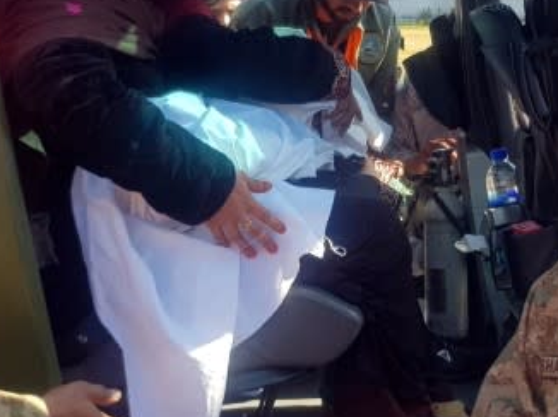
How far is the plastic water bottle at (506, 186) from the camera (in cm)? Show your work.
Endpoints: (494, 149), (509, 224)
Physical size: about 23.5 cm
Size in the image = sqrt((509 - 494)^2 + (224 - 149)^2) = 76 px
Focal length: about 1310 px
Depth = focal length * physical size / size in the image = 1310 * 23.5 / 76 = 405.1 cm
